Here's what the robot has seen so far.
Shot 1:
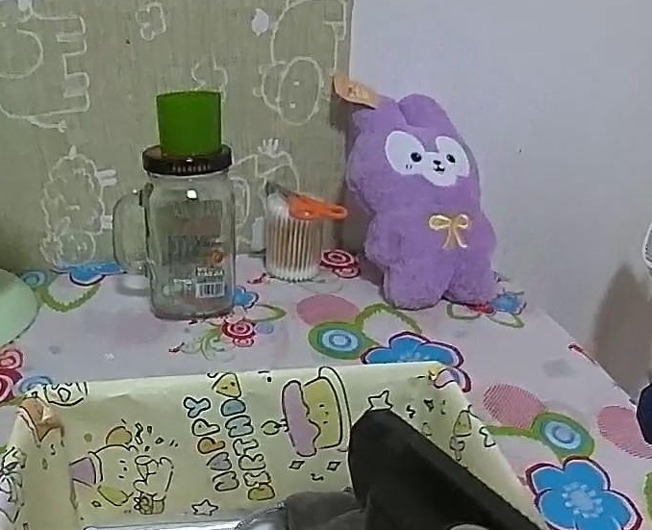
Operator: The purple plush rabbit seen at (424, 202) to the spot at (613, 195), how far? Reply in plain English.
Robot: The real-world distance between the purple plush rabbit seen at (424, 202) and the spot at (613, 195) is approximately 403mm.
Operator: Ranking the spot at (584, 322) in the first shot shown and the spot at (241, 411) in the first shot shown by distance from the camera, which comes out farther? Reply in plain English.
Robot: Out of the spot at (584, 322) in the first shot shown and the spot at (241, 411) in the first shot shown, the one further from the camera is the spot at (584, 322) in the first shot shown.
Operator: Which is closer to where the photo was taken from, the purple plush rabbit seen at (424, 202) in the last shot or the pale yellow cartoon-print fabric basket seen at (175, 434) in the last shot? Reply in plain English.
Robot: In the depth comparison of the purple plush rabbit seen at (424, 202) in the last shot and the pale yellow cartoon-print fabric basket seen at (175, 434) in the last shot, the closer one is the pale yellow cartoon-print fabric basket.
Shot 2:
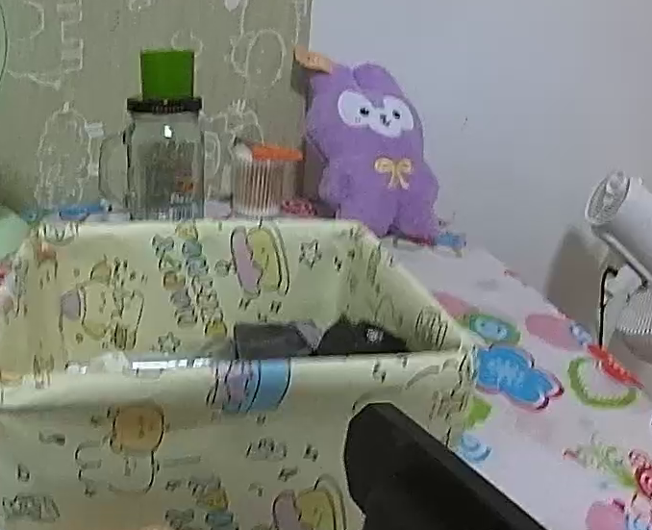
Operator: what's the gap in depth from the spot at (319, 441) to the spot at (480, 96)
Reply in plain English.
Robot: Subtracting the depth of the spot at (319, 441) from that of the spot at (480, 96) gives 568mm.
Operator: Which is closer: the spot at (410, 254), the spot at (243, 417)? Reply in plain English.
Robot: Between the spot at (410, 254) and the spot at (243, 417), the lens is nearest to the spot at (243, 417).
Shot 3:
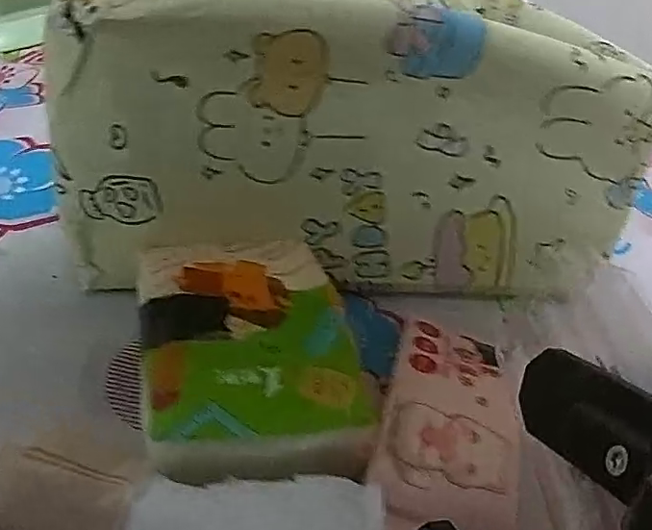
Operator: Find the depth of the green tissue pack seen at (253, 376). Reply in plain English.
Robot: The distance between the lens and the green tissue pack seen at (253, 376) is 136mm.
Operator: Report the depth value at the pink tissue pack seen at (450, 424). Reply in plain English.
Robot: The pink tissue pack seen at (450, 424) lies at roughly 148mm from the camera.
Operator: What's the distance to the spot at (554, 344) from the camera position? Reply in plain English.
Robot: The spot at (554, 344) sits 206mm from the camera.
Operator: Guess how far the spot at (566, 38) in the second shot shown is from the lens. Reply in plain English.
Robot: Looking through the camera, the spot at (566, 38) in the second shot shown is about 798mm away.
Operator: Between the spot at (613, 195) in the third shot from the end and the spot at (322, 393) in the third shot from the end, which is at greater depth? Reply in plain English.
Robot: Between the spot at (322, 393) in the third shot from the end and the spot at (613, 195) in the third shot from the end, the one that lies farther from the camera is the spot at (613, 195) in the third shot from the end.
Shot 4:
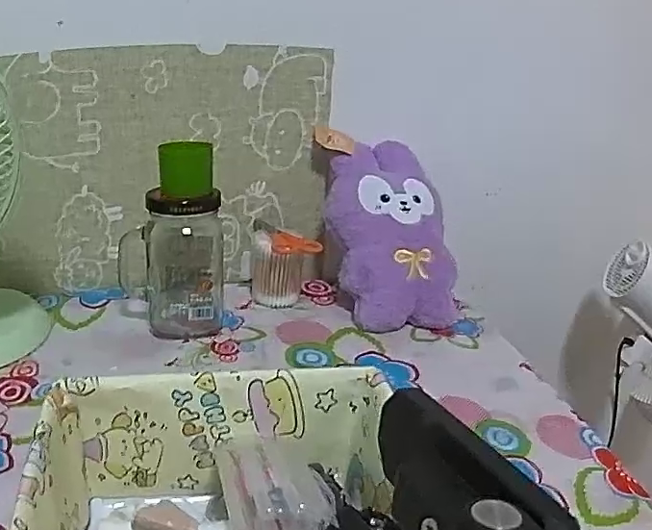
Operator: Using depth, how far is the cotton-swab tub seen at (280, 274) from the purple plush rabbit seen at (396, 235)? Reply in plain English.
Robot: The distance separating the cotton-swab tub seen at (280, 274) and the purple plush rabbit seen at (396, 235) is roughly 134mm.
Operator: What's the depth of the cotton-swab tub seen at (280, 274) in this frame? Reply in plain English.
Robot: The distance from the camera to the cotton-swab tub seen at (280, 274) is 648mm.
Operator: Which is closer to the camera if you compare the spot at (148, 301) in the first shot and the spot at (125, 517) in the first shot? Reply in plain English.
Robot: Measured from the camera, the closer of the spot at (148, 301) in the first shot and the spot at (125, 517) in the first shot is the spot at (125, 517) in the first shot.
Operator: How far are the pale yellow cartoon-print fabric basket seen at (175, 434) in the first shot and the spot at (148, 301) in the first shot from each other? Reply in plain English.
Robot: The distance of the pale yellow cartoon-print fabric basket seen at (175, 434) in the first shot from the spot at (148, 301) in the first shot is about 293mm.
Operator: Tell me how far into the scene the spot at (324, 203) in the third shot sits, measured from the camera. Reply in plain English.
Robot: The depth of the spot at (324, 203) in the third shot is 176mm.
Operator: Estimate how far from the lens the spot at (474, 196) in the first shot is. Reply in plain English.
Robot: Along the camera's viewing axis, the spot at (474, 196) in the first shot is 576mm out.
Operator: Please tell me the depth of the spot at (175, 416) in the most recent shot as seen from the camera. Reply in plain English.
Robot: The distance between the lens and the spot at (175, 416) in the most recent shot is 326mm.
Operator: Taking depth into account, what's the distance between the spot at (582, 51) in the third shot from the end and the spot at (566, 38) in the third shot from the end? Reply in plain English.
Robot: The spot at (566, 38) in the third shot from the end lies at a distance from the spot at (582, 51) in the third shot from the end of about 38mm.
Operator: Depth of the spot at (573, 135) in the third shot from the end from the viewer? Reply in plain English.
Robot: The distance from the camera to the spot at (573, 135) in the third shot from the end is 864mm.
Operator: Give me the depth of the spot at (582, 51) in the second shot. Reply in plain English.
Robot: The z-distance from the camera to the spot at (582, 51) in the second shot is 815mm.
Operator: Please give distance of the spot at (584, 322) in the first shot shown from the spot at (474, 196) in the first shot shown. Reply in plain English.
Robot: The distance separating the spot at (584, 322) in the first shot shown and the spot at (474, 196) in the first shot shown is roughly 407mm.
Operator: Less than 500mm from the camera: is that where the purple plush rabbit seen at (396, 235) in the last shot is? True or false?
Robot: False
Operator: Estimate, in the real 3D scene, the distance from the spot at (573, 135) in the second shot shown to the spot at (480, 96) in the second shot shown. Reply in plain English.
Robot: A string stretched from the spot at (573, 135) in the second shot shown to the spot at (480, 96) in the second shot shown would measure 191mm.
